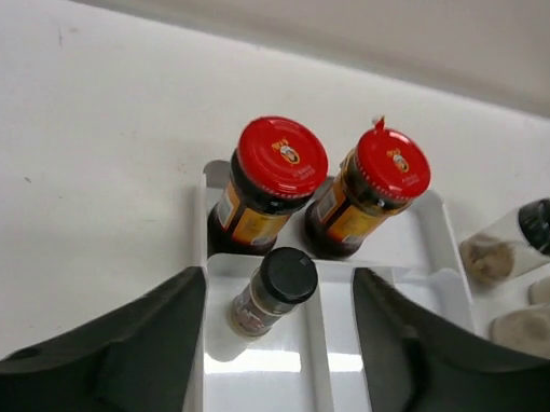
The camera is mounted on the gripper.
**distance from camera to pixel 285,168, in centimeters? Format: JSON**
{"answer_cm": 28.6}

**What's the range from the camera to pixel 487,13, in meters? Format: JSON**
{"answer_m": 0.561}

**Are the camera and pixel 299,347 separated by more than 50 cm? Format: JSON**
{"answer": false}

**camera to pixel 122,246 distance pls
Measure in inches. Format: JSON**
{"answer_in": 14.4}

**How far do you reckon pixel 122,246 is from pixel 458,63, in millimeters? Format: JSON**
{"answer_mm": 549}

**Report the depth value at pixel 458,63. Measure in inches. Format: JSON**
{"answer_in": 24.9}

